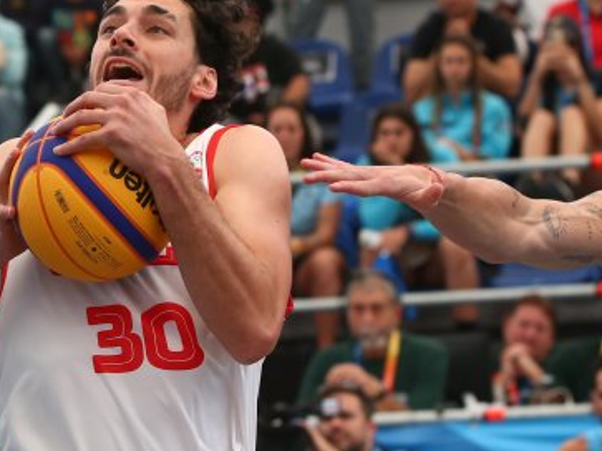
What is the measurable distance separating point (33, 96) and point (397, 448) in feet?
18.6

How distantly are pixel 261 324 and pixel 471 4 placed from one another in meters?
9.59

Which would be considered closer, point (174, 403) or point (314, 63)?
point (174, 403)

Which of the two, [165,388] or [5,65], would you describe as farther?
[5,65]

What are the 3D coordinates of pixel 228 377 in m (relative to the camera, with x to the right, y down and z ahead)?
(-0.19, 0.39, 5.00)

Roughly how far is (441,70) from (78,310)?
849 centimetres

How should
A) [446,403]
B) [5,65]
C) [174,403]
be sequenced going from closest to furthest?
[174,403], [446,403], [5,65]

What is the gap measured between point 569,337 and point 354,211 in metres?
1.59

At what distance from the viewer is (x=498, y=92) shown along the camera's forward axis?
44.2 ft

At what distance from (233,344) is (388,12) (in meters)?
13.1

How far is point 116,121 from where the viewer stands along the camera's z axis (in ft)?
15.4

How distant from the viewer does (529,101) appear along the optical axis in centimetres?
1313

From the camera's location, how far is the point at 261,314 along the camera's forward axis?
476 cm

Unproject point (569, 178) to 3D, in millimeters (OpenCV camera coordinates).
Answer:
(1648, -290, 11896)

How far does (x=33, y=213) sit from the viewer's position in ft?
15.6

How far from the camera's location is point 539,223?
5.66 m

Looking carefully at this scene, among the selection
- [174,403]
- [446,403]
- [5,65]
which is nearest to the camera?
[174,403]

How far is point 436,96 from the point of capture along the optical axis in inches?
519

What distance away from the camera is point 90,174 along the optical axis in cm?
471

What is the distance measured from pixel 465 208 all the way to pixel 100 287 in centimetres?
114

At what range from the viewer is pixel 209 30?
5.44 metres

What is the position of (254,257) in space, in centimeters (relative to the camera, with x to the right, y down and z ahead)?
(-12, 8, 479)

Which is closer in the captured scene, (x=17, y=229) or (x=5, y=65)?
(x=17, y=229)
